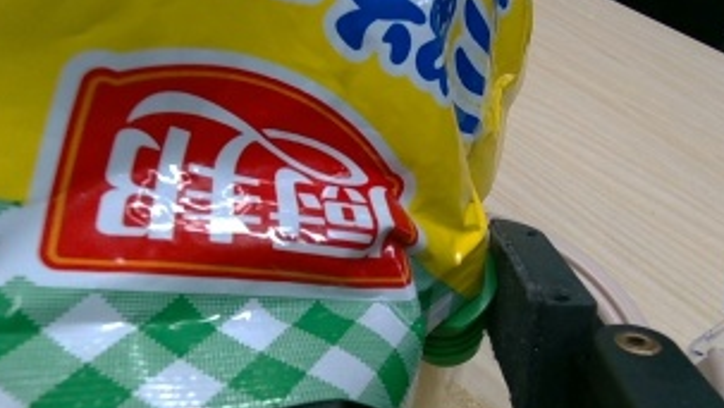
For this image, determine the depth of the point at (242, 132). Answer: 6.5 centimetres
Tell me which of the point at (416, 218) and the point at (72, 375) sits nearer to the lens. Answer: the point at (72, 375)
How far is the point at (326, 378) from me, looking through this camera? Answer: 6.1 centimetres
